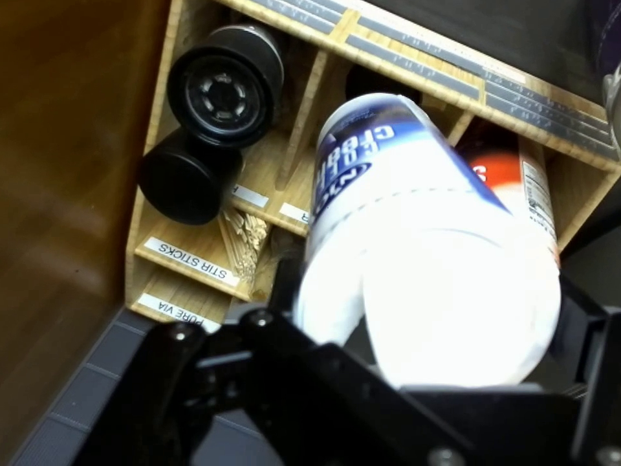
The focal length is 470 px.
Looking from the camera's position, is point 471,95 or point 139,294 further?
point 139,294

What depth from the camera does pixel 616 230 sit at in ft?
1.170

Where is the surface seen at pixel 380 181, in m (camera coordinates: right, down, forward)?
(0.023, -0.017, 0.157)

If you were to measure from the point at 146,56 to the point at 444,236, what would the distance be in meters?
0.256

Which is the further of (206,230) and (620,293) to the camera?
(206,230)

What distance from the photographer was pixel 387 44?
12.02 inches

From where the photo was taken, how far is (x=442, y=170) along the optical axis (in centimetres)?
15.7

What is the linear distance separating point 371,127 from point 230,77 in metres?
0.089

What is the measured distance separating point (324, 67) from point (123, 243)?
23.1 centimetres

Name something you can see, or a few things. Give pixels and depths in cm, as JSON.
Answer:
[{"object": "blue container", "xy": [381, 151], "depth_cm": 18.2}, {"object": "box", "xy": [432, 72], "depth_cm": 29.6}]

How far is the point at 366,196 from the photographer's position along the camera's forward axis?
15.1cm

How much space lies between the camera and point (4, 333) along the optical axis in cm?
28.9

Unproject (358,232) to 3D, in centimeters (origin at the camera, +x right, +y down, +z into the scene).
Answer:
(1.4, 0.0, 14.0)

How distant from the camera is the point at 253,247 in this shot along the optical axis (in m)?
0.386

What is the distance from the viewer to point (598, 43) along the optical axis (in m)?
0.238

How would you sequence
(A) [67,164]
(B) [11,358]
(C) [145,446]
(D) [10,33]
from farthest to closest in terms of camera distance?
(B) [11,358]
(A) [67,164]
(D) [10,33]
(C) [145,446]

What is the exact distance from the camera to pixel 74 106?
0.850 feet

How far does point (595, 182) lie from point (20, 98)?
1.056ft
